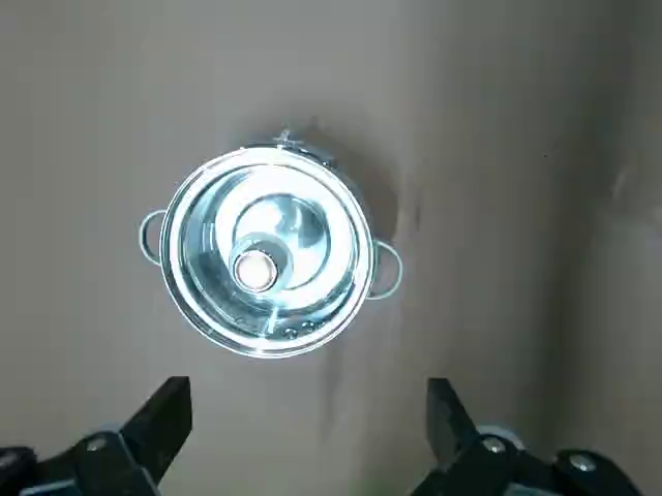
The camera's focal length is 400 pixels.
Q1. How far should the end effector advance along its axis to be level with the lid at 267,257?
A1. 24.7 cm

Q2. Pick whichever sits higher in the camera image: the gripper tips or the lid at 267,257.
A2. The lid at 267,257

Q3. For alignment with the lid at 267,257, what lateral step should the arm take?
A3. Left: 6.1 cm

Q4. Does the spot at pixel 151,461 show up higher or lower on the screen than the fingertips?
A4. Lower

